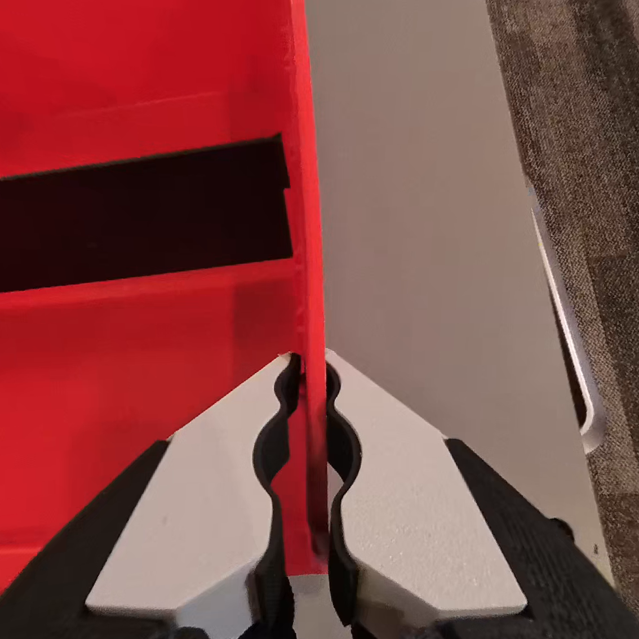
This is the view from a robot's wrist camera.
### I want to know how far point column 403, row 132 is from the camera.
287 millimetres.

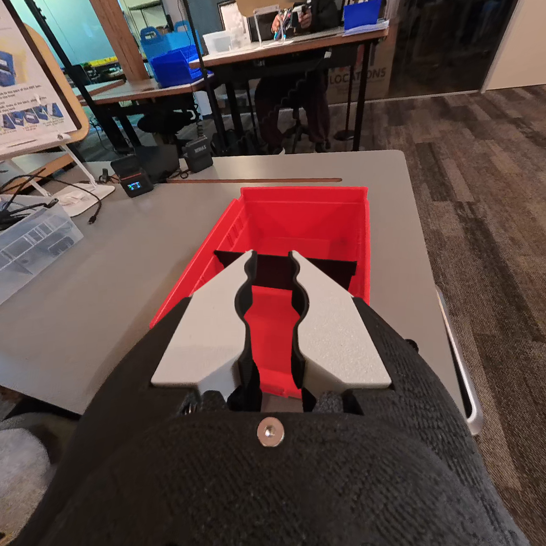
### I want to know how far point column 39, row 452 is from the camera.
313 millimetres.

